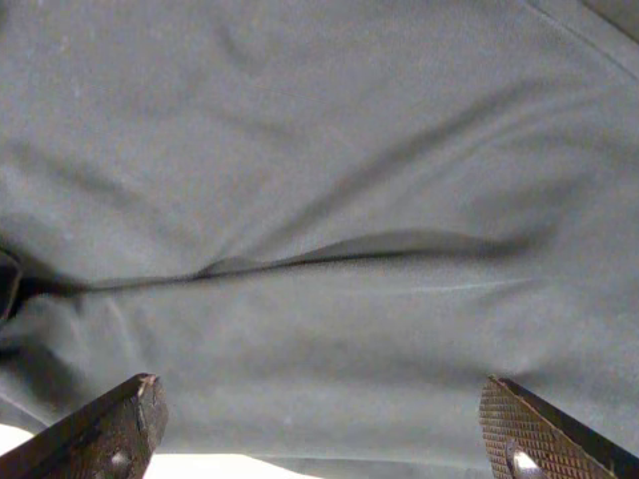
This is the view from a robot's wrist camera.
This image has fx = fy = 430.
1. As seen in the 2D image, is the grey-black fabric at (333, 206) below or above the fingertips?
Above.
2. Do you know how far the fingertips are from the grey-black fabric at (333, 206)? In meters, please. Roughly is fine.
0.17 m.
